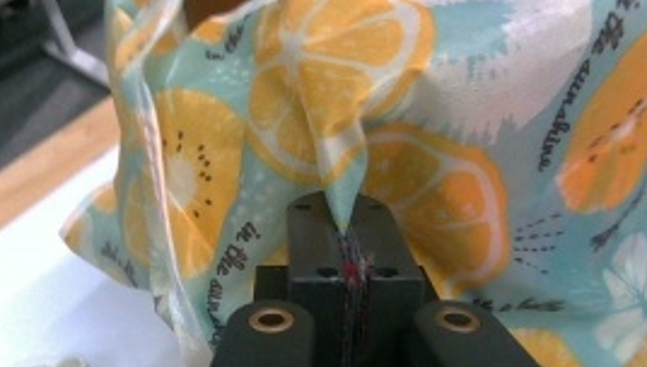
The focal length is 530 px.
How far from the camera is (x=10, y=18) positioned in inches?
75.34

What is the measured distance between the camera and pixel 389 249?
89 mm

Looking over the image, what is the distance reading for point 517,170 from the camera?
0.421ft

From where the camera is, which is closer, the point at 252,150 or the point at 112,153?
the point at 252,150

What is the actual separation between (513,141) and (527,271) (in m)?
0.045

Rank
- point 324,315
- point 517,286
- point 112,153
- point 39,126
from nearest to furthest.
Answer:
point 324,315, point 517,286, point 112,153, point 39,126

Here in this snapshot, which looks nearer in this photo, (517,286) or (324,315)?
(324,315)

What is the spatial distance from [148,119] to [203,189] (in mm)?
20

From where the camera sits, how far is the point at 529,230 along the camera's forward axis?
5.10 inches

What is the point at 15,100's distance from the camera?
1.548 meters

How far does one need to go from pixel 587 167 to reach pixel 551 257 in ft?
0.079

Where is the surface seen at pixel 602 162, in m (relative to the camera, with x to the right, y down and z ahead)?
(0.069, -0.005, 0.136)

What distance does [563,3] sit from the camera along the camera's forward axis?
0.100m

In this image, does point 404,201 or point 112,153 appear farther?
point 112,153

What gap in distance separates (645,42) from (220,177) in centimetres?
9.1

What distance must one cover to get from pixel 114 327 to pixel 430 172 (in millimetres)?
242

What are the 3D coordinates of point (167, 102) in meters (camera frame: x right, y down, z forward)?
(-0.037, -0.019, 0.124)

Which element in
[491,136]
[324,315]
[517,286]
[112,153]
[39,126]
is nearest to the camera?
[324,315]

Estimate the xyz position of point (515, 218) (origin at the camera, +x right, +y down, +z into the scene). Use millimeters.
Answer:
(47, 9, 133)

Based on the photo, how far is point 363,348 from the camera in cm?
8.2

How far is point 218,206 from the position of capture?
0.394 feet

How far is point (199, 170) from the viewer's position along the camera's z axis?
121 mm

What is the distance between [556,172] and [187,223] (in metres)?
0.092
